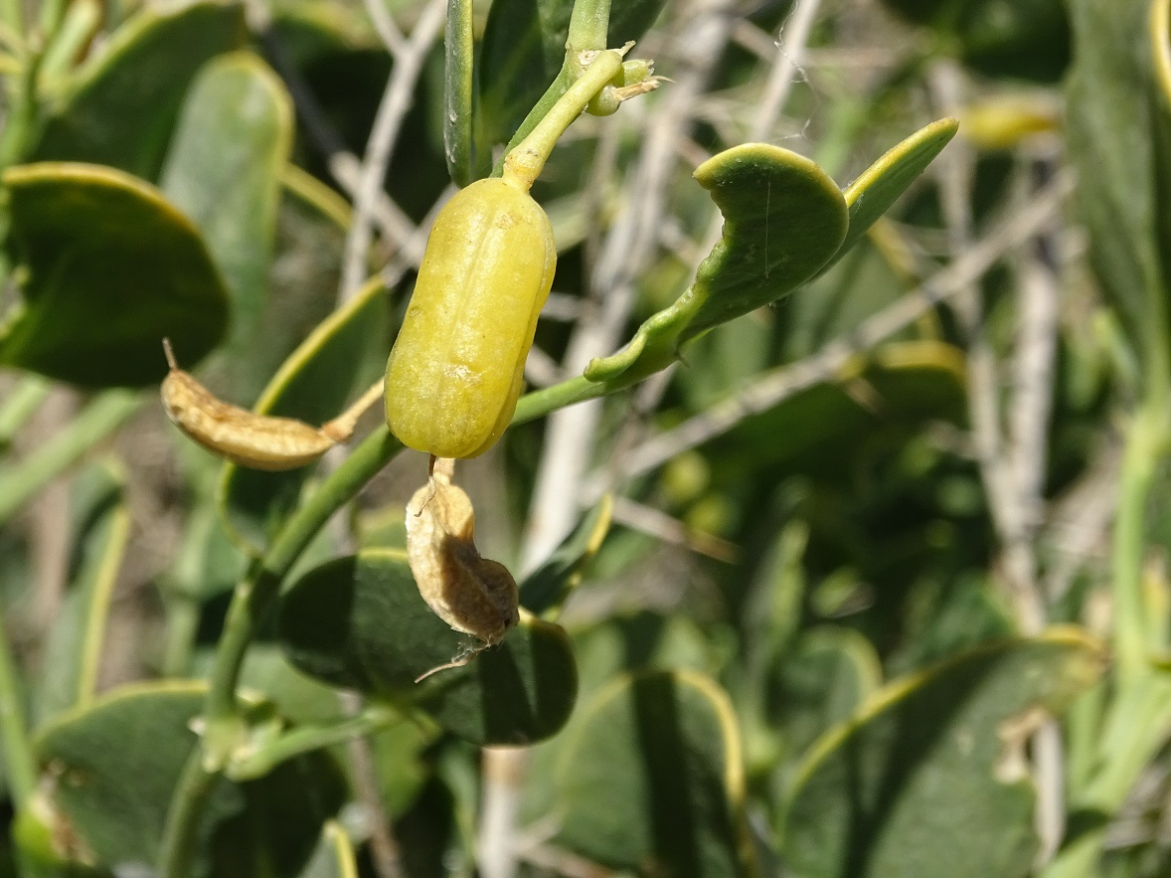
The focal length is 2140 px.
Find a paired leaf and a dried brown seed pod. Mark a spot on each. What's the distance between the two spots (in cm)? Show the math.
Paired leaf: at (769, 240), depth ≈ 16.1 cm
Dried brown seed pod: at (457, 562), depth ≈ 16.5 cm
Offset in the image plane ≈ 3.4 cm
Depth offset = 16.5 - 16.1 = 0.4 cm
Distance = √(offset in the image plane² + depth offset²) = √(3.4² + 0.4²) = 3.4 cm
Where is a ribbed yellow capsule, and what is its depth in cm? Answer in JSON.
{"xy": [470, 320], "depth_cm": 15.0}
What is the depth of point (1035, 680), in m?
0.24
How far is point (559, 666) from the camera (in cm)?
19.2
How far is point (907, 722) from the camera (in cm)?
24.0
